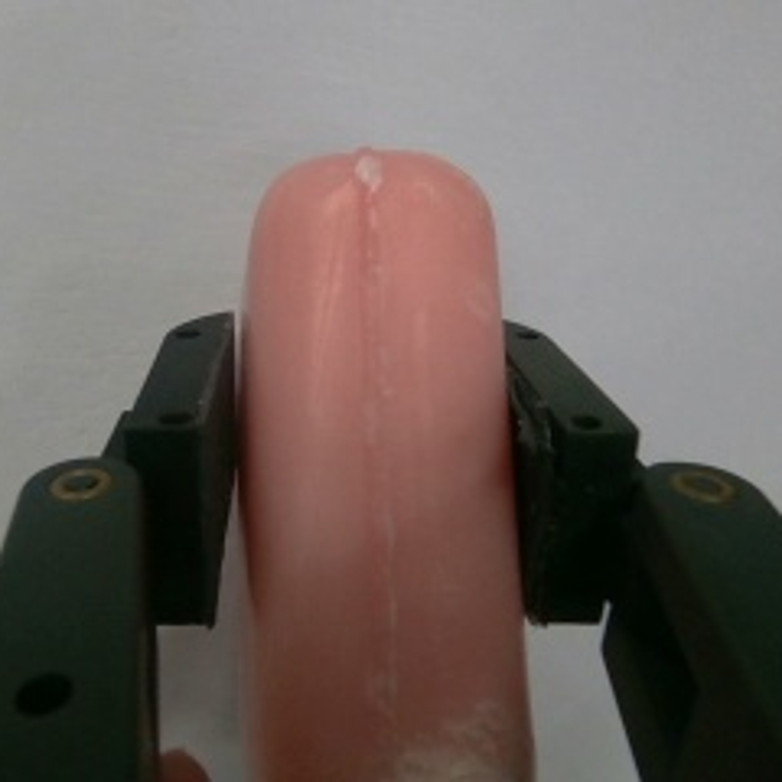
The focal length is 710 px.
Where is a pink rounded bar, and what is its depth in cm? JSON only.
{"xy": [379, 529], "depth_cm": 7.7}
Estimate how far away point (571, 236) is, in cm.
14.2
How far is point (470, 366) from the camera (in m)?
0.08
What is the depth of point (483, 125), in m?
0.14
